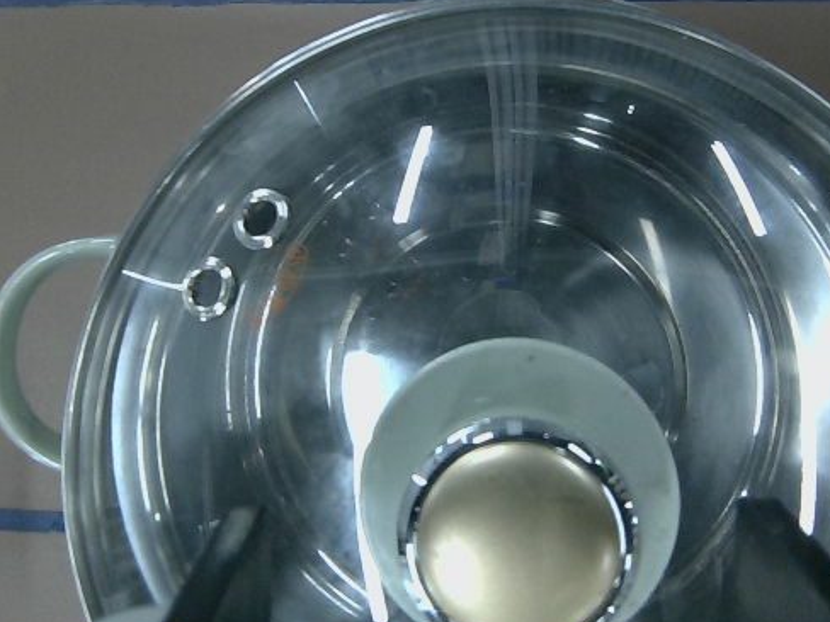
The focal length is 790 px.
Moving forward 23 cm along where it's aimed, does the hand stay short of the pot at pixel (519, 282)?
no
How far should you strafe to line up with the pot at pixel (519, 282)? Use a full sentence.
The lateral offset of the pot at pixel (519, 282) from the gripper fingertips is 2 cm to the right.
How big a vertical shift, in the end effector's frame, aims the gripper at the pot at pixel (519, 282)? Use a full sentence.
In the tool frame, the up-or-down offset from the tool line to the pot at pixel (519, 282) is 3 cm up.
